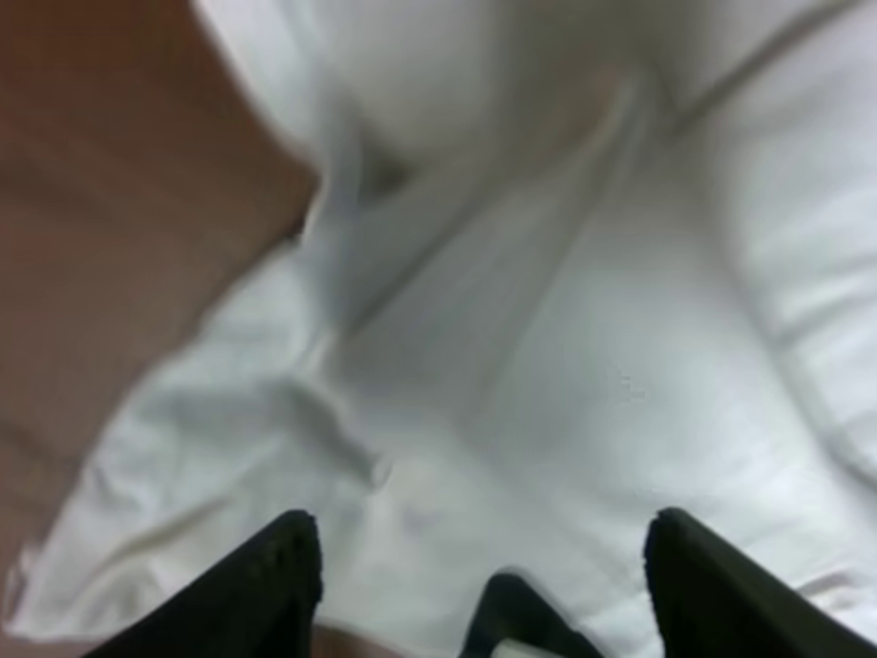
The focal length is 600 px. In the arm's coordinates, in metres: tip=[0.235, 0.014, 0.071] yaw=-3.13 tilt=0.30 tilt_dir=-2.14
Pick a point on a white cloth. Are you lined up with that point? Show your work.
White cloth: at (486, 375)
Spot straight below the gripper: (434, 387)
Offset right in the image: about 0.015 m
Offset up in the image: about 0.003 m
Image right, in the arm's axes = (cos(yaw), sin(yaw)) = (cos(-3.13), sin(-3.13)) = (-1.000, -0.012)
Image up, in the arm's axes = (-sin(yaw), cos(yaw)) = (0.012, -1.000)
Move = offset right * image right + offset up * image up = 0.015 * (-1.000, -0.012) + 0.003 * (0.012, -1.000) = (-0.015, -0.003) m
Target = tip + move = (0.235, 0.014) + (-0.015, -0.003) = (0.220, 0.011) m
Length of the move = sqrt((-0.015)^2 + (-0.003)^2) = 0.015 m
Lined up (within 0.02 m)? 0.015 < 0.02, so yes
